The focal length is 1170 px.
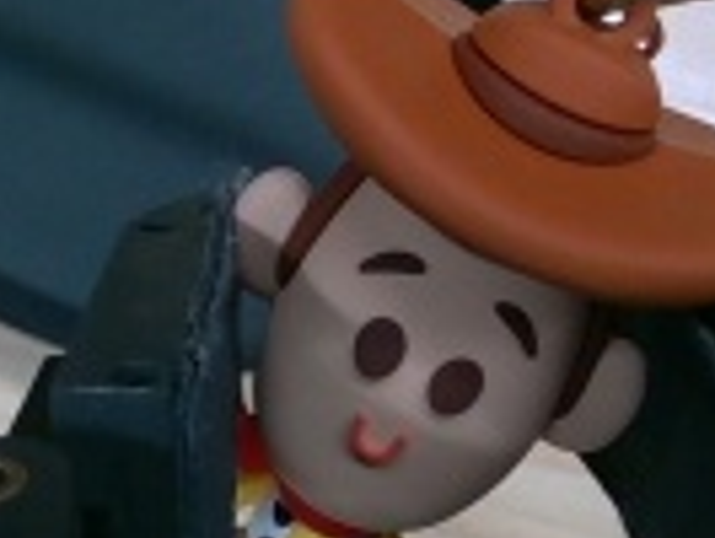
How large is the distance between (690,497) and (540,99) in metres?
0.032

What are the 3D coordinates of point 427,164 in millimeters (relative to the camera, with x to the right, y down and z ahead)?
(5, -8, 84)

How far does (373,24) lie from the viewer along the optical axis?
0.093m

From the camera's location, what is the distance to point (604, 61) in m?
0.089

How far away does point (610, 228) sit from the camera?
0.276 feet

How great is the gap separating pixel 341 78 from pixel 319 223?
1.3 cm

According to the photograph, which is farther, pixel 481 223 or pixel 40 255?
pixel 40 255

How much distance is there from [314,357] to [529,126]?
2.4 centimetres

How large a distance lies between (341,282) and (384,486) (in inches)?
0.65

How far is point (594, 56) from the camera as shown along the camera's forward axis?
8.9 cm

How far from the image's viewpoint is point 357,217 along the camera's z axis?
0.093 m

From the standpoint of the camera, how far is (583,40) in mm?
90

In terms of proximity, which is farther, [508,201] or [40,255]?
[40,255]

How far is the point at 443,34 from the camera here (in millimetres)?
95

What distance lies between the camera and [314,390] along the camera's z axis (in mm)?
92

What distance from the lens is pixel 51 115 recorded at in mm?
302

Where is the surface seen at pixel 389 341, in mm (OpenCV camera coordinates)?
(2, 5, 89)

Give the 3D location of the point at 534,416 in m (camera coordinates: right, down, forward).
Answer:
(0.014, 0.011, 0.091)

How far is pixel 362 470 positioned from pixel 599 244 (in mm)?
26
